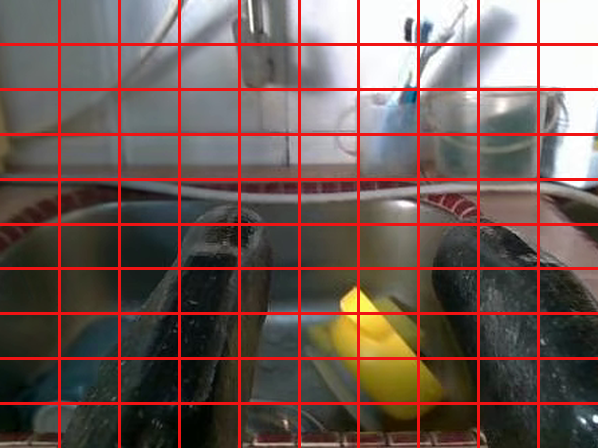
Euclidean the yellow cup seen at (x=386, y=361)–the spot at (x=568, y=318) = 35.5 centimeters
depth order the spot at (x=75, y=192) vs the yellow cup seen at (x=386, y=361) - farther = The spot at (x=75, y=192)
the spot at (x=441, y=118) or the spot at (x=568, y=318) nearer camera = The spot at (x=568, y=318)
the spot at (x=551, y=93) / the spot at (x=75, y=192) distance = 47.4 centimeters
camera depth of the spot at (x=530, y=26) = 55.1 centimeters
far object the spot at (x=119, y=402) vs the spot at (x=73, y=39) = The spot at (x=73, y=39)
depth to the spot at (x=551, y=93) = 49.3 centimeters
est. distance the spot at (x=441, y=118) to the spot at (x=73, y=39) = 39.4 centimeters
